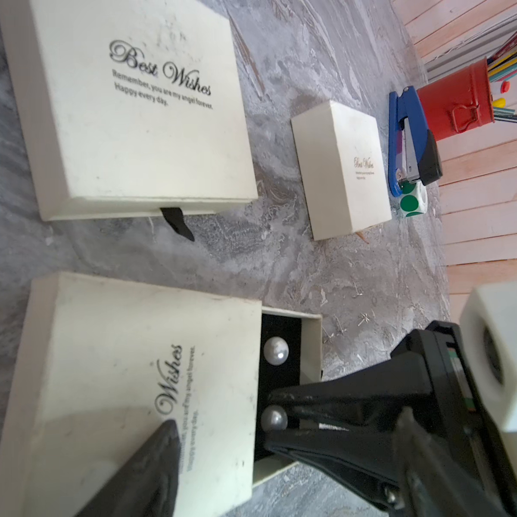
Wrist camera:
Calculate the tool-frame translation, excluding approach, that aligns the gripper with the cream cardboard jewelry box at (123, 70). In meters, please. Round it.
Go 0.05 m to the left and 0.10 m up.
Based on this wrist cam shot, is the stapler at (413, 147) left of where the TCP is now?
Nope
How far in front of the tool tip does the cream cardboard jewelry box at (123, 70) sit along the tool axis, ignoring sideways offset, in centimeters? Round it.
Something like 5 cm.
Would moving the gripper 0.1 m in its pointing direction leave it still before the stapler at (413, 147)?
Yep
